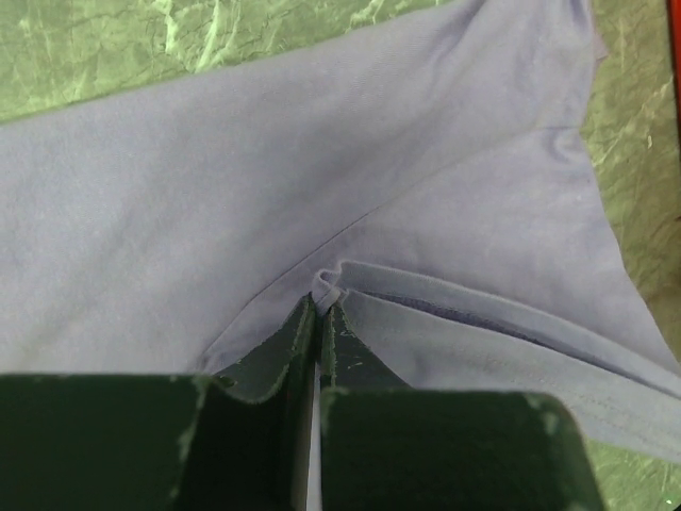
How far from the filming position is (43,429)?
31 mm

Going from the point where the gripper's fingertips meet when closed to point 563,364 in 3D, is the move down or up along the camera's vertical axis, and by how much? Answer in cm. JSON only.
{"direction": "down", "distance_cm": 3.4}

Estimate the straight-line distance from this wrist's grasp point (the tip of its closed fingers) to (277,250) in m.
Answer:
0.037

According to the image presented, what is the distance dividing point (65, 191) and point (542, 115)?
214mm

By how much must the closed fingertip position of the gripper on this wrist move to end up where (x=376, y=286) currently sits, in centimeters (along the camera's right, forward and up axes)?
(2.2, 2.7, 0.6)

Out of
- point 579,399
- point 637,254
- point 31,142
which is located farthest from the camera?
point 637,254

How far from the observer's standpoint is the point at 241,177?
163 mm

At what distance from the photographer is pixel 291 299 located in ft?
0.557

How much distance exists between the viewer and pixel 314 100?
6.70 inches

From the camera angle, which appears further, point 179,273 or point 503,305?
point 503,305

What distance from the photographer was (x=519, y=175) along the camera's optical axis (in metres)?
0.206

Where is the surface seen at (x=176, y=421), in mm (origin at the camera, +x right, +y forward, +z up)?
(-12, 32, -12)

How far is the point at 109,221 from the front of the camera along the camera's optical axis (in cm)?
14.8

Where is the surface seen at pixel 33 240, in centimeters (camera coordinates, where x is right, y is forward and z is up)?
(-10.5, 14.2, 0.6)

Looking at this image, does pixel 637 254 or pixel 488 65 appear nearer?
pixel 488 65

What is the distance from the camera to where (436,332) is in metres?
0.184

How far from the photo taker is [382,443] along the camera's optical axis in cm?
3.1

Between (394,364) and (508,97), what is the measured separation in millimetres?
138

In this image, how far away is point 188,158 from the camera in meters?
0.156

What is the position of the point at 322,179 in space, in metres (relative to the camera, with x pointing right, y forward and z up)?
(-0.007, 0.176, 0.033)

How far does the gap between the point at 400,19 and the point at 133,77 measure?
0.369 feet

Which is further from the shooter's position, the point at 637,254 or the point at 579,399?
the point at 637,254

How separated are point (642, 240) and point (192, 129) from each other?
10.65 inches

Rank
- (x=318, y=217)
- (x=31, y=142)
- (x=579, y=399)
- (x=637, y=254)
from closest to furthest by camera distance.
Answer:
1. (x=31, y=142)
2. (x=318, y=217)
3. (x=579, y=399)
4. (x=637, y=254)

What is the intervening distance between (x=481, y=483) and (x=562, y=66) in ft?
0.777

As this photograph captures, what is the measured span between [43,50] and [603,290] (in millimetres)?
272

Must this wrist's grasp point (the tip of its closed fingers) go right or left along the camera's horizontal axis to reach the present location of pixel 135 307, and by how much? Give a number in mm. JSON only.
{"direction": "left", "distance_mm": 70}
